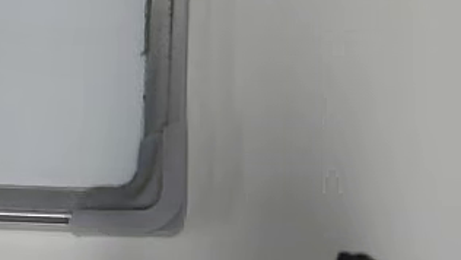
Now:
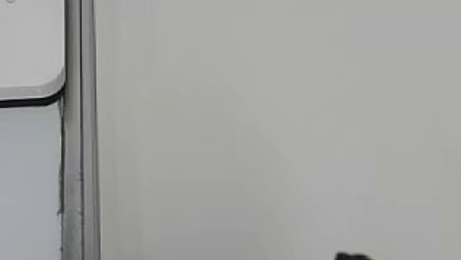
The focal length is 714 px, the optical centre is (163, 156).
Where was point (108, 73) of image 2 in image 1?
out of view
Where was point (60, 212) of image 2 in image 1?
[144, 53]
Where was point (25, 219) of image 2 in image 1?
[105, 57]
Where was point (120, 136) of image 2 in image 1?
out of view
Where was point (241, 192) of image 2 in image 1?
[353, 44]
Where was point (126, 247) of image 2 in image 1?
[215, 99]
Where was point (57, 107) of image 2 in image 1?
out of view
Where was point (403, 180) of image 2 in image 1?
out of view
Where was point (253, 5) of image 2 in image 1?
out of view
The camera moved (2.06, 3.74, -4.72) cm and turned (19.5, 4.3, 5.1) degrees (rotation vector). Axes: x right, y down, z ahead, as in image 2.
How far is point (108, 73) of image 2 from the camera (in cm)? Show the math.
In image 1: out of view, so can't triangulate
Depth by eye: about 43.2 cm
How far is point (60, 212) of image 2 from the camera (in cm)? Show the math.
In image 1: (144, 53)
Lens distortion: small
Corrected for the turn = (144, 53) rotated by (-19.5, -4.3, -5.1) degrees = (91, 303)
Disparity in y = 303 - 212 = 91 px
Pixels from centre = 303 - 156 = 147 px
Depth = (focal length * move down - pixels from centre * move ahead) / disparity = (714 * 3.74 - 147 * (-4.72)) / 91 = (2670.36 - (-693.84)) / 91 = 3364.2 / 91 = 37.0 cm
